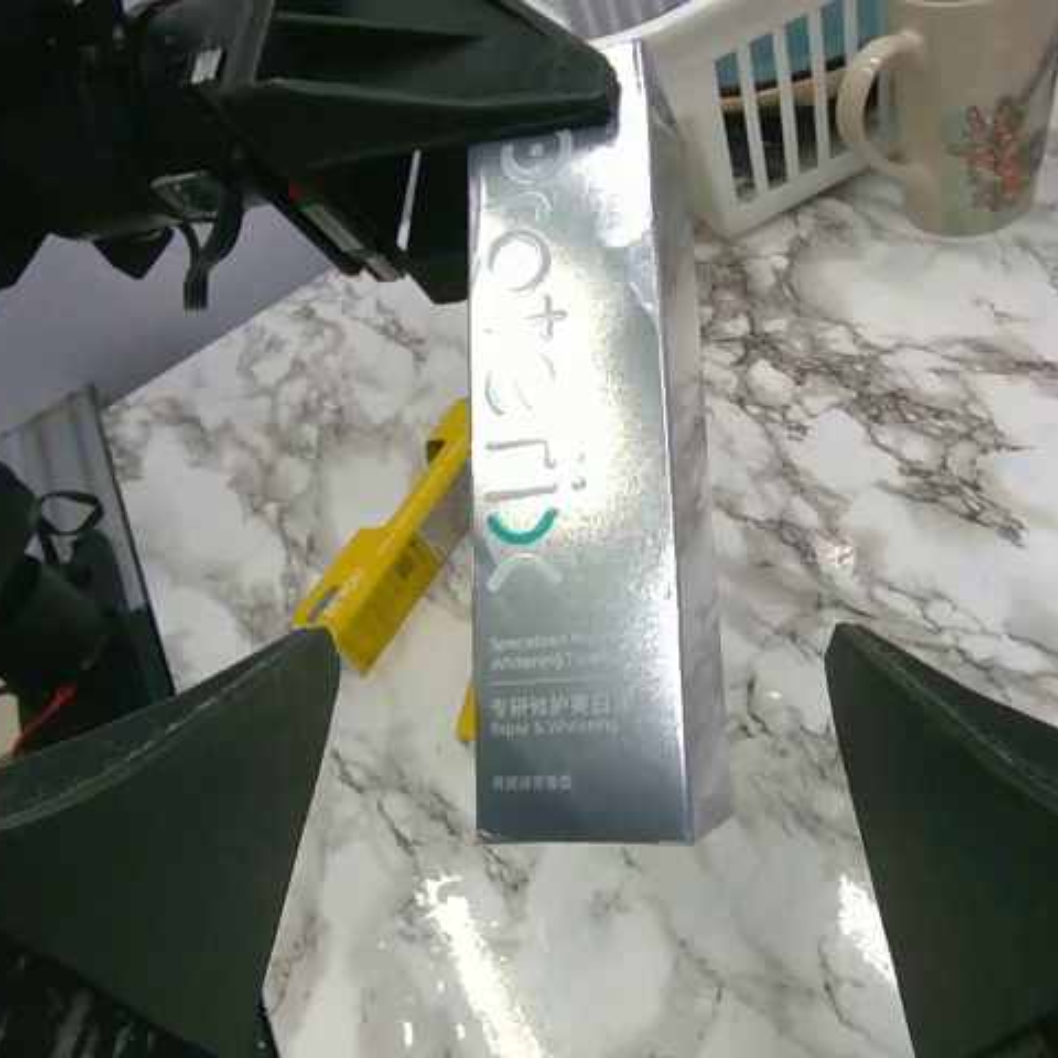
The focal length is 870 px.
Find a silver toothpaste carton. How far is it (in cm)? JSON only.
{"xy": [598, 673], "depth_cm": 16.2}
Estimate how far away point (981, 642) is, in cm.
36.0
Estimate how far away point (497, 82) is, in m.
0.187
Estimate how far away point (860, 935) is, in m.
0.308
